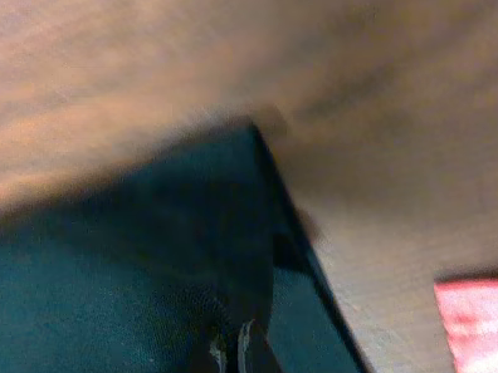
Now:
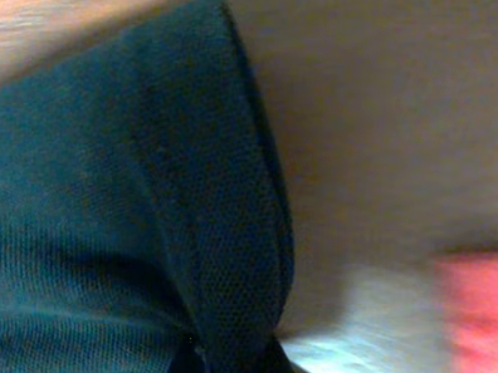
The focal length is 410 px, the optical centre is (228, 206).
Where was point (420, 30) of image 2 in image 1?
[416, 163]
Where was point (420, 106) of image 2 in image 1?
[419, 200]
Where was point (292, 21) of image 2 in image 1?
[350, 157]
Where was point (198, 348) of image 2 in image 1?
on the gripper
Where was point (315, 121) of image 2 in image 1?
[363, 207]
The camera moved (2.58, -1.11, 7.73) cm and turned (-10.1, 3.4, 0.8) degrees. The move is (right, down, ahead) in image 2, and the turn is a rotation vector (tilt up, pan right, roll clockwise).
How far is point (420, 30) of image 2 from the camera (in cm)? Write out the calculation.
Match in image 1: (416, 163)
Lens distortion: small
With the camera's turn undone = (416, 163) rotated by (10.1, -3.4, -0.8) degrees = (392, 87)
Parallax in y = 87 − 30 = 57 px
Pixels from centre = 87 − 206 = -119 px
Depth = (focal length × move down − pixels from centre × move ahead) / parallax = (410 × (-1.11) − (-119) × 7.73) / 57 = (-455.1 − (-919.87)) / 57 = 464.77 / 57 = 8.2 cm
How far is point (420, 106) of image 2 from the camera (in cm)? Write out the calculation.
Match in image 1: (419, 200)
Lens distortion: small
With the camera's turn undone = (419, 200) rotated by (10.1, -3.4, -0.8) degrees = (393, 125)
Parallax in x = 393 − 420 = -27 px
Pixels from centre = 393 − 228 = 165 px
Depth = (focal length × move right − pixels from centre × move ahead) / parallax = (410 × 2.58 − 165 × 7.73) / (-27) = (1057.8 − 1275.45) / (-27) = -217.65 / (-27) = 8.1 cm
